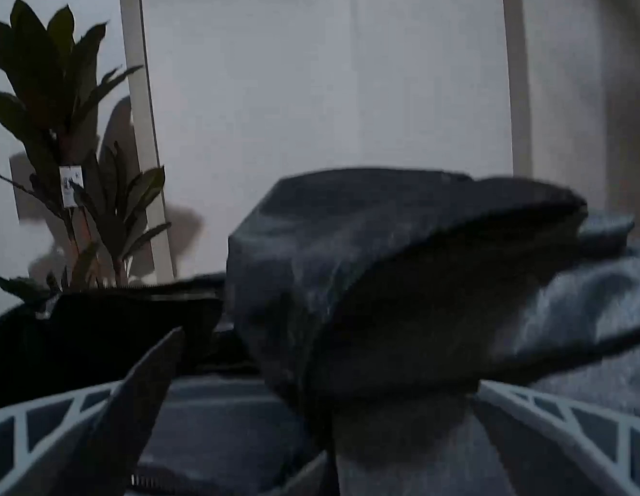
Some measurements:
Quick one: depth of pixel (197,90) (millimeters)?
1745
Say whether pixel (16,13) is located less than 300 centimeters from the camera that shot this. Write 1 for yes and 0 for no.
1
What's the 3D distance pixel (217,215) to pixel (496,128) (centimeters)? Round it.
107
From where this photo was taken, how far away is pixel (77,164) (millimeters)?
1489
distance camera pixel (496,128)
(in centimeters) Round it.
157
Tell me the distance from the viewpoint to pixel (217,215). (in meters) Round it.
1.83
